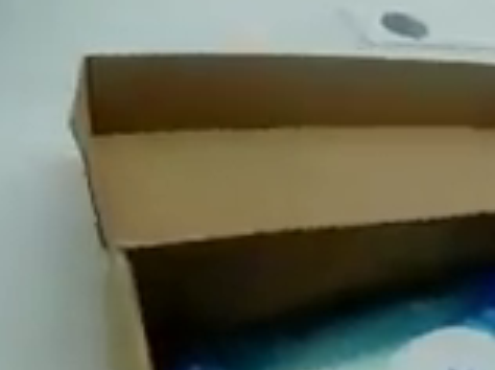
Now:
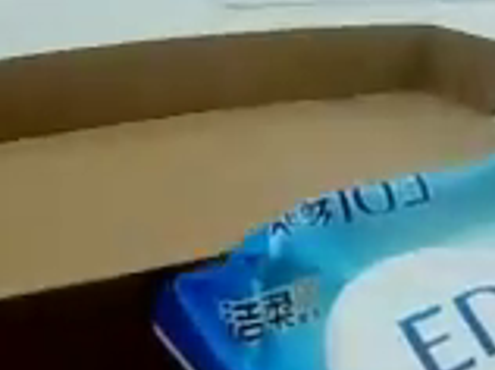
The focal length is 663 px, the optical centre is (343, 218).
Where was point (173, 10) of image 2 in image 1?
[317, 41]
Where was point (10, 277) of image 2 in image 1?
[267, 218]
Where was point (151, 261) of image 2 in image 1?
[395, 216]
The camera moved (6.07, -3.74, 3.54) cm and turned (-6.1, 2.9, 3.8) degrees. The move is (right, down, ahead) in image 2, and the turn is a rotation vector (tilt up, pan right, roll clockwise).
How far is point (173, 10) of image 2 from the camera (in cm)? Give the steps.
Match in image 1: (317, 41)
Lens distortion: too large to triangulate
Depth by eye ≈ 41.9 cm
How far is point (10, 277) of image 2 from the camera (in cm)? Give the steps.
Match in image 1: (267, 218)
Lens distortion: too large to triangulate
Depth by eye ≈ 17.5 cm
